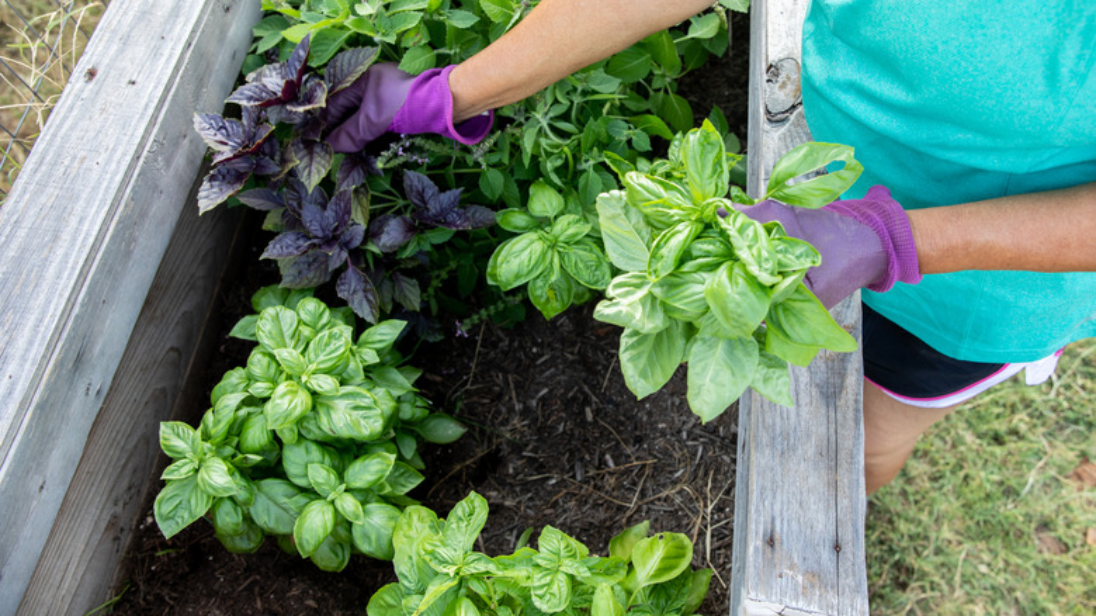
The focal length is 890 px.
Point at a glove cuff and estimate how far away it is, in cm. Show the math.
Position in the image: (887, 234)
Edge pixels: (866, 194), (911, 283)
Size in the image = sqrt((911 - 866)**2 + (283 - 194)**2) = 100 px
Physical size ~ 7.7 cm
Depth = focal length * physical size / size in the image = 890 * 7.7 / 100 = 68.5 cm
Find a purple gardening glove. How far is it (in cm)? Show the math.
Position in the image: (850, 242)
Edge pixels: (741, 210), (916, 260)
Size in the image = sqrt((916 - 741)**2 + (260 - 210)**2) = 182 px
Physical size ~ 14.0 cm
Depth = focal length * physical size / size in the image = 890 * 14.0 / 182 = 68.5 cm
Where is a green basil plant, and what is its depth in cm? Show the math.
Position in the image: (304, 436)
Edge pixels: (166, 535), (402, 329)
Size in the image = sqrt((402 - 166)**2 + (535 - 329)**2) = 313 px
Physical size ~ 29.1 cm
Depth = focal length * physical size / size in the image = 890 * 29.1 / 313 = 82.7 cm
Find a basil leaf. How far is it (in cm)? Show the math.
Position in the image: (814, 184)
Edge pixels: (766, 189), (859, 162)
Size in the image = sqrt((859 - 766)**2 + (189 - 162)**2) = 97 px
Physical size ~ 6.7 cm
Depth = focal length * physical size / size in the image = 890 * 6.7 / 97 = 61.5 cm
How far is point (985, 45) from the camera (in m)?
0.62
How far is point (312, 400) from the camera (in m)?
0.82
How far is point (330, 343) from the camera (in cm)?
81.5
